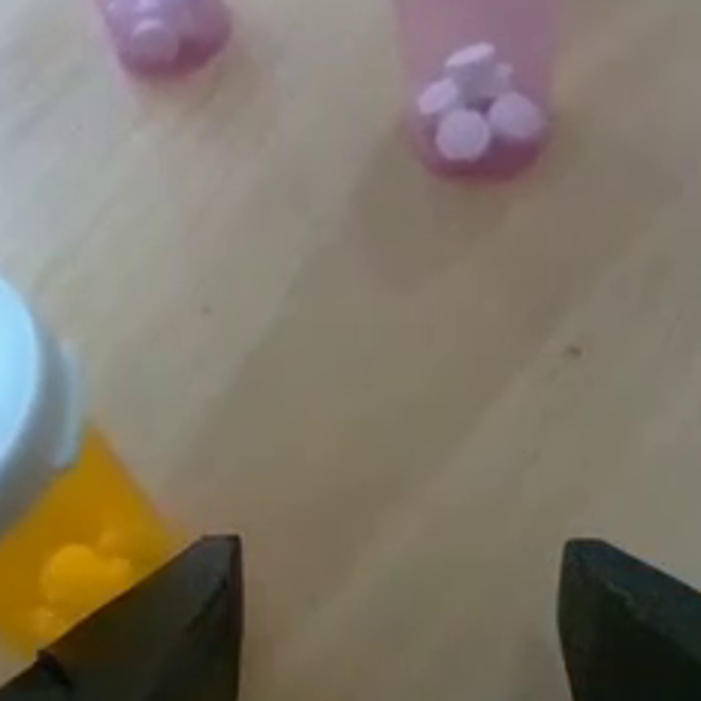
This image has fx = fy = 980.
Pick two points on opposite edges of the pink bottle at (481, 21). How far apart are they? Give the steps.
Actual span ≈ 2.3 cm
Edge pixels: (400, 21), (557, 21)
Span in the image = 557 - 400 = 157 px
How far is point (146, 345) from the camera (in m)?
0.14
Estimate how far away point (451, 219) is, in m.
0.15
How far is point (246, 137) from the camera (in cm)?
16.2
